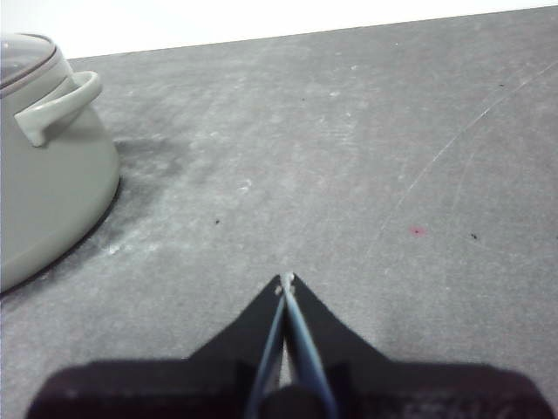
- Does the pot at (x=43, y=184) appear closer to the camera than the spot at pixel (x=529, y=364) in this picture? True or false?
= false
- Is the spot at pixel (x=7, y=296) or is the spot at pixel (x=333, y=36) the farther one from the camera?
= spot at pixel (x=333, y=36)
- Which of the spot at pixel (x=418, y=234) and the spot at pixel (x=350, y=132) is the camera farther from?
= spot at pixel (x=350, y=132)
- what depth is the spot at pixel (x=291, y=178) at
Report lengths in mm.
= 361
